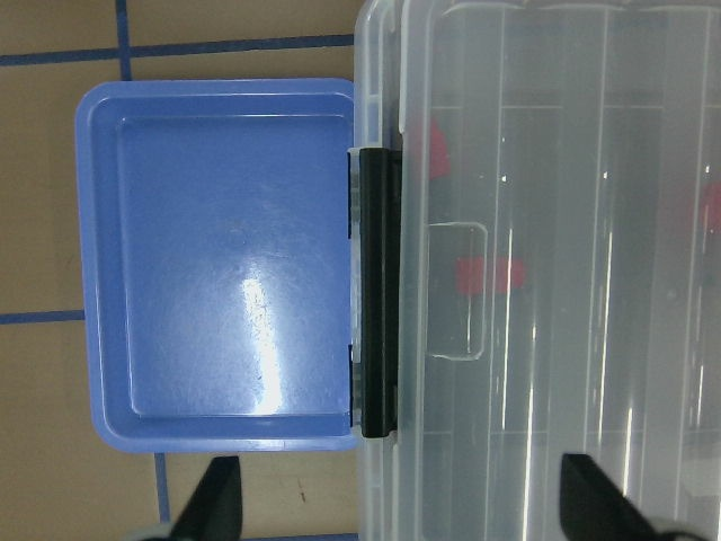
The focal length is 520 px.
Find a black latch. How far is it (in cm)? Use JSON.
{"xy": [379, 163], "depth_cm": 31.1}
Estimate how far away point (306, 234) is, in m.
0.488
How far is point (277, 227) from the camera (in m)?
0.487
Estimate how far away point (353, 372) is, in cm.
33.4
